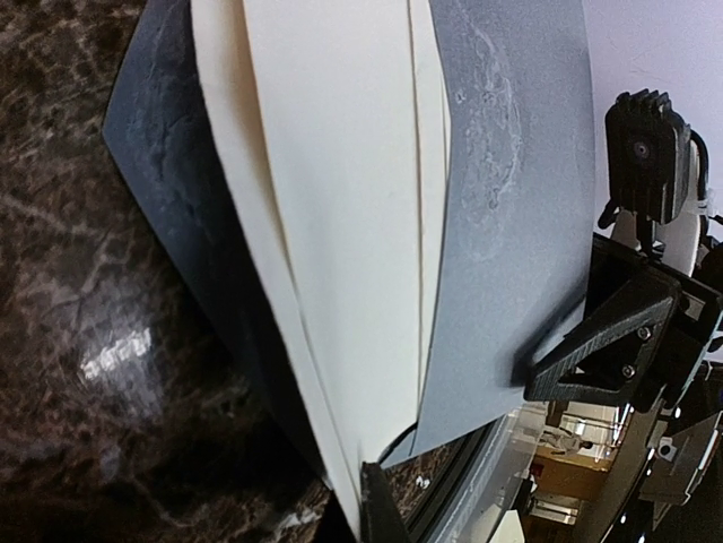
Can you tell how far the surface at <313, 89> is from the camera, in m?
I'd estimate 0.072 m.
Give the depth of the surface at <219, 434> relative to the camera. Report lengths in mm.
69 mm or so.
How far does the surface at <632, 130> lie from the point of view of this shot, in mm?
Somewhere near 126 mm.
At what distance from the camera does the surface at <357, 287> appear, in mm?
The depth is 90 mm.
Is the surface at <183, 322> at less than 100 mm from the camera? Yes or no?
Yes
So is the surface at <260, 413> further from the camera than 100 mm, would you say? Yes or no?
No
